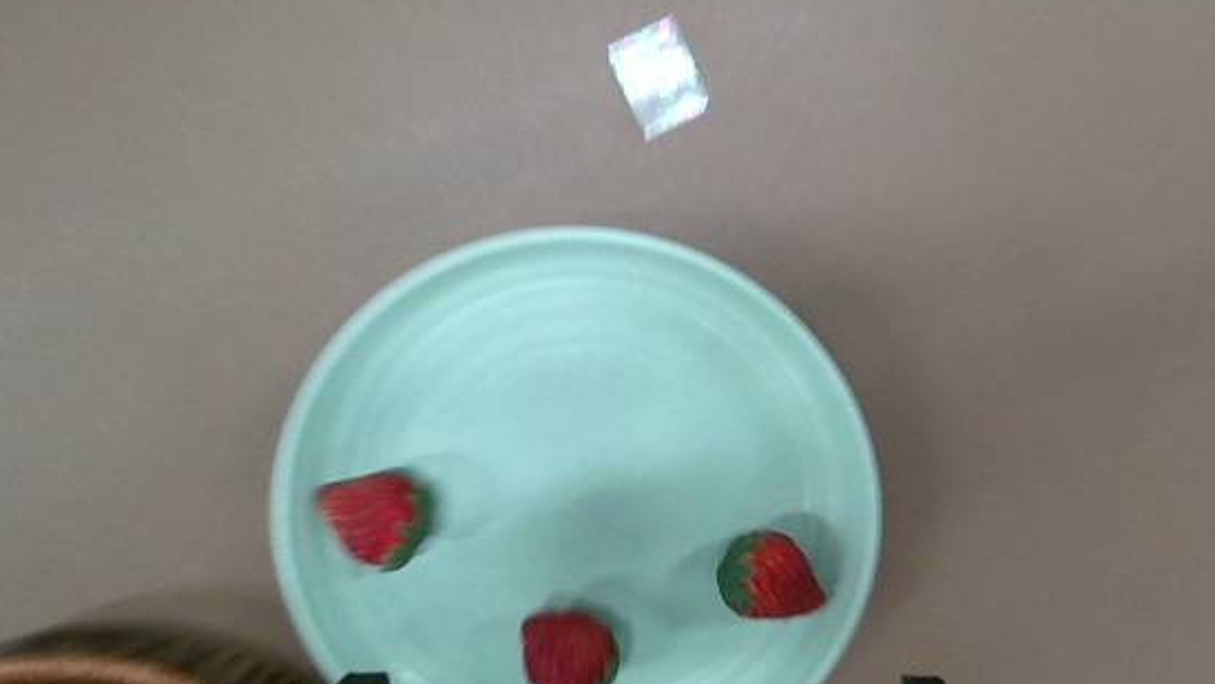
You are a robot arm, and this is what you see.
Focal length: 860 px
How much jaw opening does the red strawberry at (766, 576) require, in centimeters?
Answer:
3.3 cm
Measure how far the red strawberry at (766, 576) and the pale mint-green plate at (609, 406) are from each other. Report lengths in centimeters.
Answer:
7.9 cm
